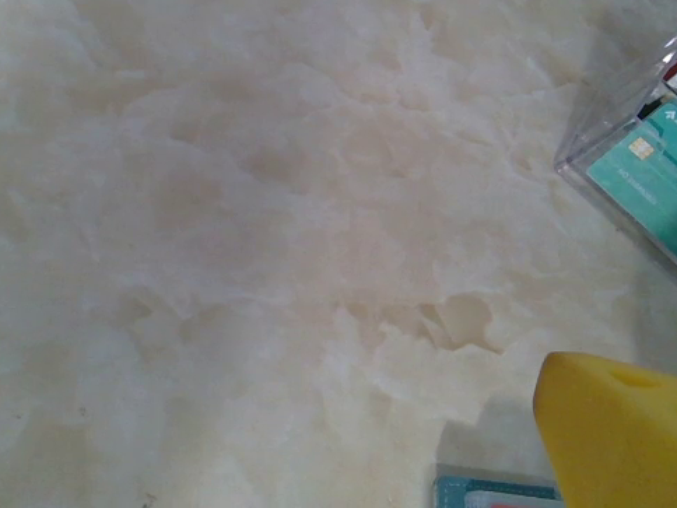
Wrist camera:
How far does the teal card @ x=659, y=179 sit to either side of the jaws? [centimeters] 21.9 centimetres to the right
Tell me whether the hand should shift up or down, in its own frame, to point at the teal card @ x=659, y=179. down
